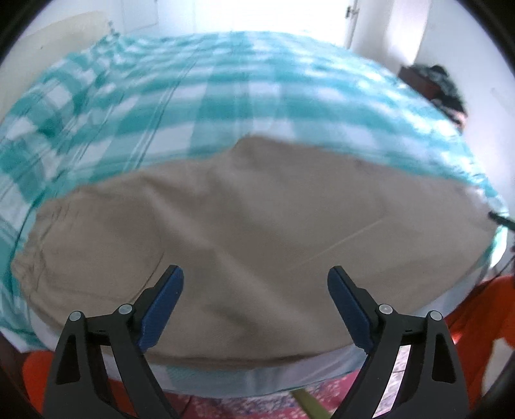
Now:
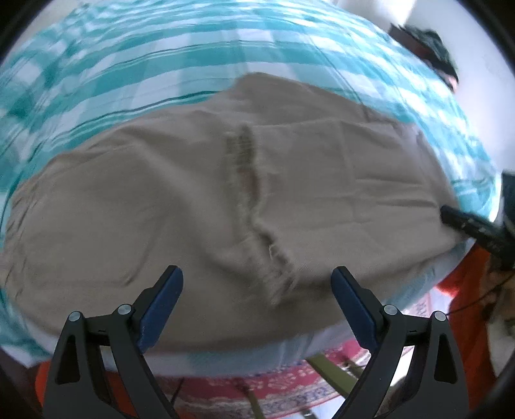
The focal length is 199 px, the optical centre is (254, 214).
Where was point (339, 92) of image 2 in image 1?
[335, 147]
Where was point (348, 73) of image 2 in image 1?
[348, 125]
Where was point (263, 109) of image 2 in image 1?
[260, 167]
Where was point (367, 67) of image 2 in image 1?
[369, 116]
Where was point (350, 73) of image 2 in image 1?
[349, 125]
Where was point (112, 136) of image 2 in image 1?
[130, 179]
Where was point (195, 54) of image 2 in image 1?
[208, 107]
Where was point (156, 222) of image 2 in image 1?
[158, 258]
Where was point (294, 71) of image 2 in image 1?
[295, 127]
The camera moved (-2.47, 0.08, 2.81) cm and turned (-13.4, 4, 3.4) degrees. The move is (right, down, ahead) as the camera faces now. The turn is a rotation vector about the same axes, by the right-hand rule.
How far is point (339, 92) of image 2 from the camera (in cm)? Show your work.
Match in image 1: (335, 147)
Lens distortion: too large to triangulate
Depth by eye: about 24.1 cm
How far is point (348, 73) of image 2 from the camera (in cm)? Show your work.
Match in image 1: (348, 125)
Lens distortion: too large to triangulate
Depth by eye: about 27.3 cm
